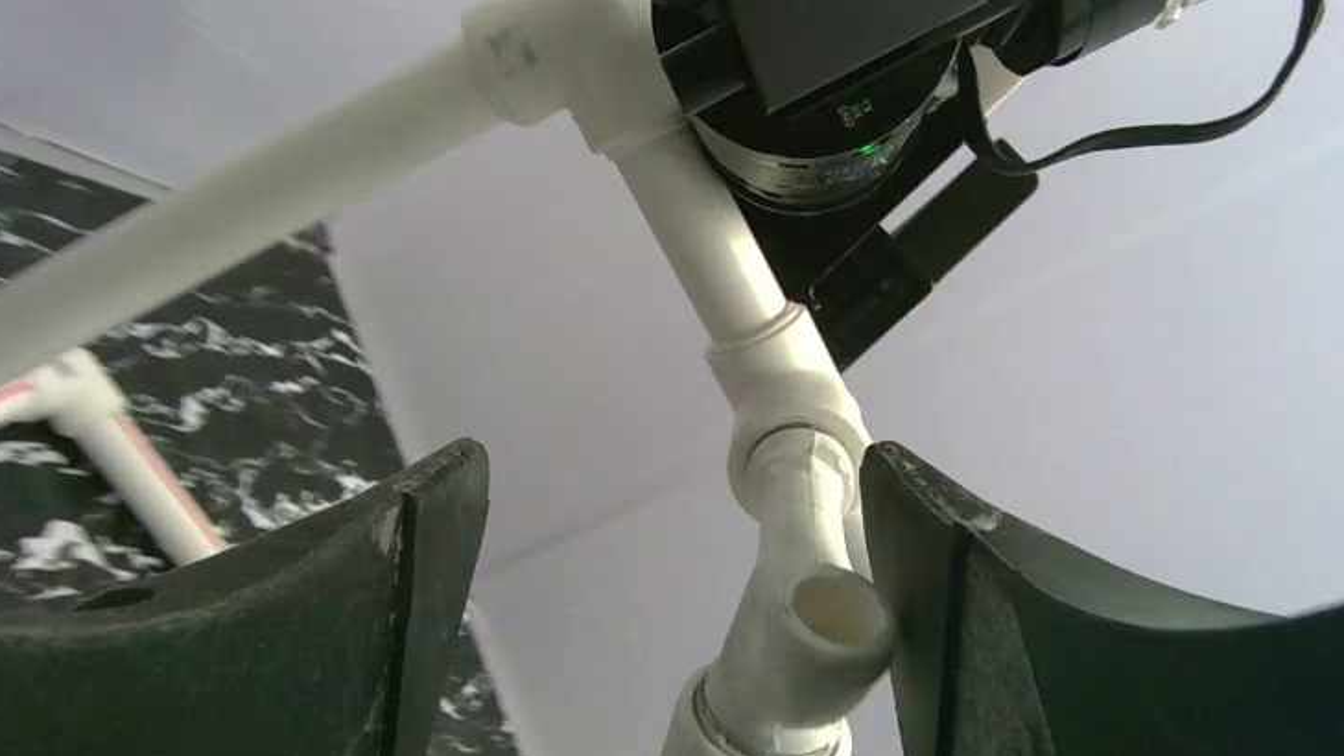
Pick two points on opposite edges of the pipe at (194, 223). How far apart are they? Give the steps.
True size ≈ 2.4 cm
Opposite edges: (178, 192), (220, 272)
Size in pixels = √((220 − 178)² + (272 − 192)²) = 90 px
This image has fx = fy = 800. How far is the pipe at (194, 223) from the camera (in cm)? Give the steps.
Depth = focal length × true size ÷ size in pixels = 800 × 2.4 ÷ 90 = 21.3 cm
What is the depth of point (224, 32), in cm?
55.2
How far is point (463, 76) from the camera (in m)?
0.21
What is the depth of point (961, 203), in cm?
26.2
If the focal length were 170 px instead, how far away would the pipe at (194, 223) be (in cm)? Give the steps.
Depth = focal length × true size ÷ size in pixels = 170 × 2.4 ÷ 90 = 4.5 cm
